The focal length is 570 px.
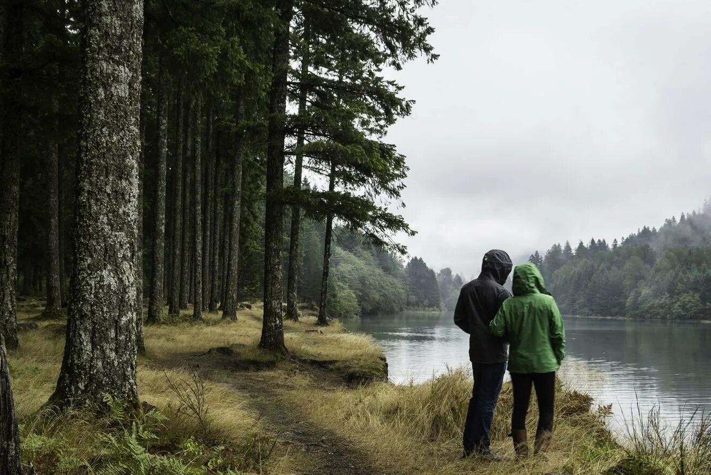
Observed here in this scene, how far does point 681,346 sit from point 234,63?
4123 centimetres

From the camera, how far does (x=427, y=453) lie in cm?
650

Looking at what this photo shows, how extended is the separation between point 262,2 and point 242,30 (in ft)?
5.27

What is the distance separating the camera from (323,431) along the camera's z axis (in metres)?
7.49

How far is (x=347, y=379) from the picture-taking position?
1161cm

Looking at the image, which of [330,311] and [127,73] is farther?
[330,311]

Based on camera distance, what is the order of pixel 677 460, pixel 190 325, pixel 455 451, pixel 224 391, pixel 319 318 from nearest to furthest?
pixel 677 460, pixel 455 451, pixel 224 391, pixel 190 325, pixel 319 318

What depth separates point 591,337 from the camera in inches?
2010

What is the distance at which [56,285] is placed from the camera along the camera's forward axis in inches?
666

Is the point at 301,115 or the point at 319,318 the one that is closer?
the point at 301,115

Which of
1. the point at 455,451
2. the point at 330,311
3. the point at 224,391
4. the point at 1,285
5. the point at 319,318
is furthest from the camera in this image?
the point at 330,311

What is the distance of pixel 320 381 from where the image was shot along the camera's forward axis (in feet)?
37.9

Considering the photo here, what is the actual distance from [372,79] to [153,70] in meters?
5.86

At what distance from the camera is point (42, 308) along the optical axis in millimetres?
21851

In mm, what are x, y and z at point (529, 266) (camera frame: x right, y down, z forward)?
(1828, 323, 6186)

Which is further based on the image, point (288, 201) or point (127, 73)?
point (288, 201)

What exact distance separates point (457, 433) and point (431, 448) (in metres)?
0.78

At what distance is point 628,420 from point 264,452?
8.64 meters

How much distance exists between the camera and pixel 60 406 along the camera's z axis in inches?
202

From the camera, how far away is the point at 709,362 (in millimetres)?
30024

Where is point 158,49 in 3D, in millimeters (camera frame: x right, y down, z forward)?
(-4104, -3871, 11795)

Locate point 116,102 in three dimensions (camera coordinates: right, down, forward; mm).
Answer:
(-2425, -1355, 5681)

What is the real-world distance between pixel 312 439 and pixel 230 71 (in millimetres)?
7263
